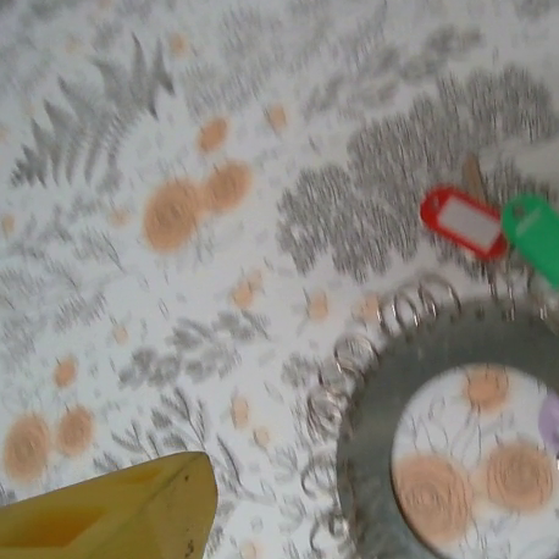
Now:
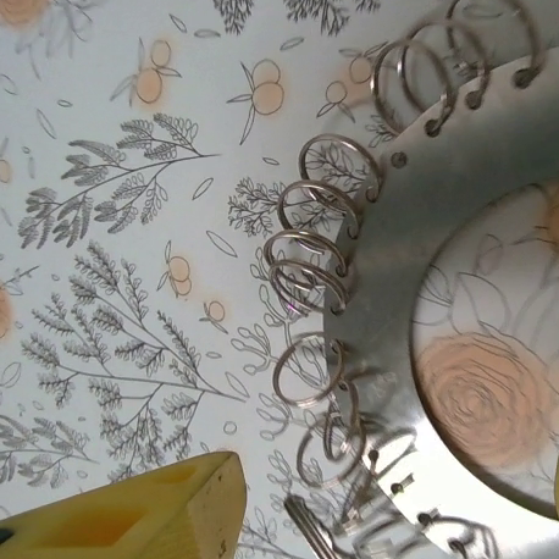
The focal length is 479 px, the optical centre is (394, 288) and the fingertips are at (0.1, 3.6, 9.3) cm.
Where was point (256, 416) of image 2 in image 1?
[279, 514]
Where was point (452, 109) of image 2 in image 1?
[420, 329]
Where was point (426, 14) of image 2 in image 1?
[408, 281]
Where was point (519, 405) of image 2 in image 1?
[453, 500]
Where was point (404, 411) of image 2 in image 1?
[383, 505]
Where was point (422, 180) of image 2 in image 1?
[402, 362]
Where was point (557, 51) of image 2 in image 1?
[470, 307]
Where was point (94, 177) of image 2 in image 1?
[190, 345]
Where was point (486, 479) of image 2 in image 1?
[433, 551]
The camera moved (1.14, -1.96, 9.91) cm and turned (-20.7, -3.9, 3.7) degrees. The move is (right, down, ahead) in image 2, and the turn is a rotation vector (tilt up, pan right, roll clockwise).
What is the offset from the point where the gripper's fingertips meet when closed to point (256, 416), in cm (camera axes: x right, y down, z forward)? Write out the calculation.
In image 1: (279, 514)
Lens distortion: small
Without the rotation = (279, 514) rotated by (20.7, 3.9, -3.7) degrees = (330, 330)
Shift in y = 330 - 416 = -86 px
Pixels from centre = 330 - 288 = 42 px
Depth = (focal length * move down - pixels from centre * move ahead) / shift = (479 * (-1.96) - 42 * 9.91) / (-86) = (-938.84 - 416.22) / (-86) = -1355.06 / (-86) = 15.8 cm
Right of the camera = (x - centre x) * depth / focal length = (256 - 394) * 15.8 / 479 = -4.6 cm
Down from the camera = (y - centre y) * depth / focal length = (416 - 288) * 15.8 / 479 = 4.2 cm
From the fingertips = (right, down, depth) - fingertips = (-4.6, 4.2, 15.8) - (0.1, 3.6, 9.3) = (-4.7, 0.6, 6.5) cm
Is that point where the fingertips would close? no
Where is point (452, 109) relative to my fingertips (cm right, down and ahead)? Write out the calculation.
In image 1: (420, 329)
Lens distortion: small
Without the rotation = (420, 329) rotated by (20.7, 3.9, -3.7) degrees = (452, 149)
Shift in y = 149 - 109 = 40 px
Pixels from centre = 149 - 288 = -139 px
Depth = (focal length * move down - pixels from centre * move ahead) / shift = (479 * (-1.96) - (-139) * 9.91) / 40 = (-938.84 - (-1377.49)) / 40 = 438.65 / 40 = 11.0 cm
Right of the camera = (x - centre x) * depth / focal length = (452 - 394) * 11.0 / 479 = 1.3 cm
Down from the camera = (y - centre y) * depth / focal length = (109 - 288) * 11.0 / 479 = -4.1 cm
From the fingertips = (right, down, depth) - fingertips = (1.3, -4.1, 11.0) - (0.1, 3.6, 9.3) = (1.2, -7.7, 1.7) cm
Is that point where the fingertips would close? no
